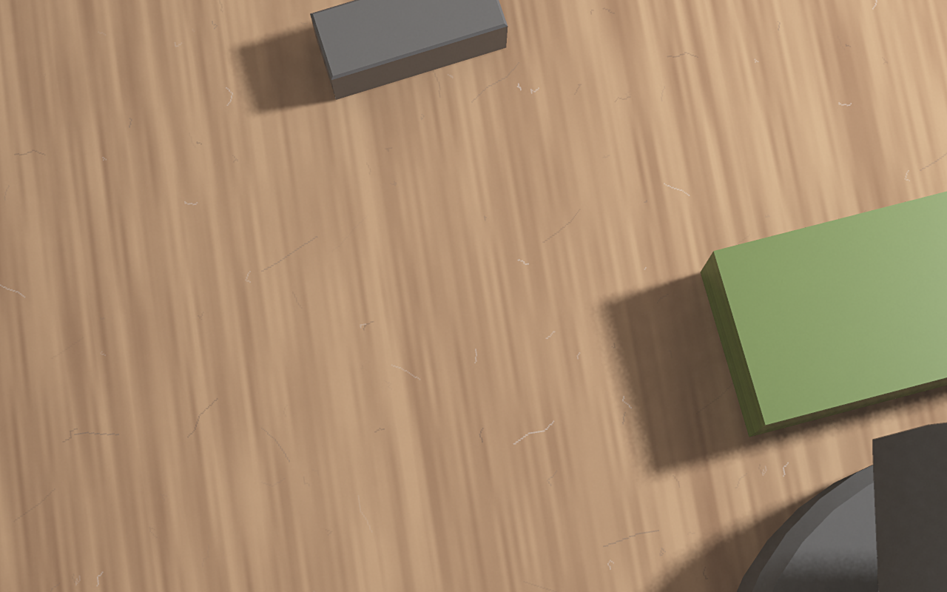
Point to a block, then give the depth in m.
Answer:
(402, 38), 0.464 m

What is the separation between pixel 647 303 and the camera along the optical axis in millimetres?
468

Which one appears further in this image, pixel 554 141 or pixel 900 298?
pixel 554 141

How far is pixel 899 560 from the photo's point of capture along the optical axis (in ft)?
1.06

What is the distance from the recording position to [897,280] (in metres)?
0.44

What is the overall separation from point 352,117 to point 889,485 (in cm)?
20.9

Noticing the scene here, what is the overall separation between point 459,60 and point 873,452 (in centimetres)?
19.4

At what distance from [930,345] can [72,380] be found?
0.23 metres

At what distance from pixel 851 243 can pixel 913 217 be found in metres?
0.02

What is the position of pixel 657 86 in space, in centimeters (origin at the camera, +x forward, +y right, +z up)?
(48.1, 5.2, 6.0)

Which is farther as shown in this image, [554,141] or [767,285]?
[554,141]

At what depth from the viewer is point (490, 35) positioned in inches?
18.43

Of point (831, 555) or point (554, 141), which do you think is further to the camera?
point (554, 141)

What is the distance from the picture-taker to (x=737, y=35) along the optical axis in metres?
0.48

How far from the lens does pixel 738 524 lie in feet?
1.50

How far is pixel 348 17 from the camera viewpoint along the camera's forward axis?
0.47 m

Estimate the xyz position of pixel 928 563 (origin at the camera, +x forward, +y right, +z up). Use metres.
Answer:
(0.311, 0.084, -0.049)

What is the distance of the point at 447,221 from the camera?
473 mm
